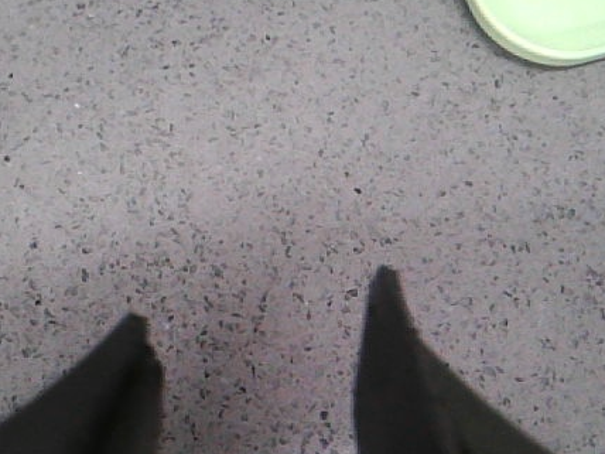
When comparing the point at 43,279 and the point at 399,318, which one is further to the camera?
the point at 43,279

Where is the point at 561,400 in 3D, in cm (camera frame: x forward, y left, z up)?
(23.6, -8.5, -5.7)

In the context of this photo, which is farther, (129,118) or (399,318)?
(129,118)

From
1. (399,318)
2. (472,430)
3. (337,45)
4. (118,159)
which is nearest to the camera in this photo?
(472,430)

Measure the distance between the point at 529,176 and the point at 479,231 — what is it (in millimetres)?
30

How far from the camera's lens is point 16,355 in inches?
8.58

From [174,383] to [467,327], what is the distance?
10.0 centimetres

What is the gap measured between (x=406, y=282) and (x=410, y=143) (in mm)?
53

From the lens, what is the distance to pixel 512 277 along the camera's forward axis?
24.7cm

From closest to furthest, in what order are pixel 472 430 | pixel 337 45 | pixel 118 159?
pixel 472 430 < pixel 118 159 < pixel 337 45

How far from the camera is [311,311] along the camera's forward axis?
23.4 centimetres

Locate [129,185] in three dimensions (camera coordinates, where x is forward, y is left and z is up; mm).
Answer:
(239, 60, 14)

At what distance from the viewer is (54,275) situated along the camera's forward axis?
0.744ft

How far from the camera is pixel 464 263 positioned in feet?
0.808

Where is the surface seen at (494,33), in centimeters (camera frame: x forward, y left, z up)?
(26.7, -7.3, 7.4)

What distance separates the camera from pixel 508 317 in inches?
9.53

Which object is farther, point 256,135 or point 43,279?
point 256,135

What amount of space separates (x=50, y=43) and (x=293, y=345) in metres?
0.141

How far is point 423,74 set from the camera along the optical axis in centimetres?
26.7

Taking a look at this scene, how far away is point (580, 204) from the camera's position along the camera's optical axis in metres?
0.259

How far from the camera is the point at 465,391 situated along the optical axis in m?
0.093

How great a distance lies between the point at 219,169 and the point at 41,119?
0.215 feet

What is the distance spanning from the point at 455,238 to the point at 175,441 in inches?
4.62
